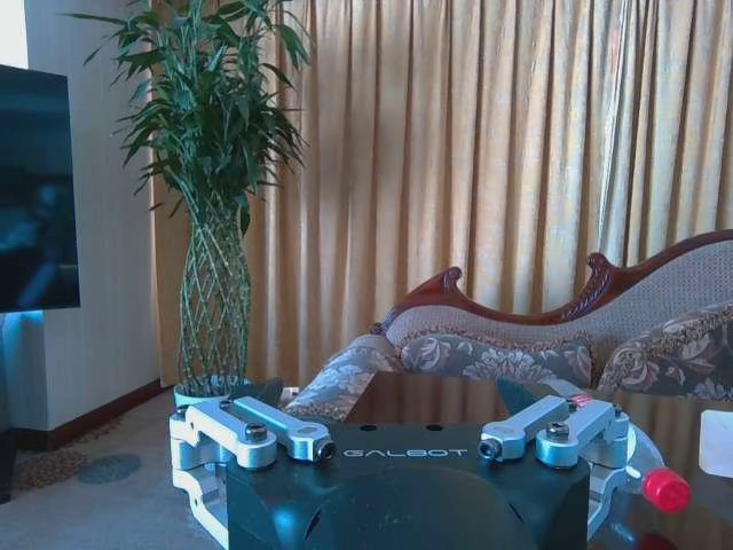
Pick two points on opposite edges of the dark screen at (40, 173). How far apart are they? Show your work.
True size: about 92.7 cm
Endpoints: (40, 72), (40, 309)
Size in the image = 309 - 72 = 237 px
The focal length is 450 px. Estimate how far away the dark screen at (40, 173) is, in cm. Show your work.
Depth = focal length * true size / size in the image = 450 * 92.7 / 237 = 176.0 cm
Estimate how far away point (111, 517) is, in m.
1.63
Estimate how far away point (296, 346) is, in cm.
263.8
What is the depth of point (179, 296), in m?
2.69
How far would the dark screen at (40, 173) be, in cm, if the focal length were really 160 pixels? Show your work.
Depth = focal length * true size / size in the image = 160 * 92.7 / 237 = 62.6 cm
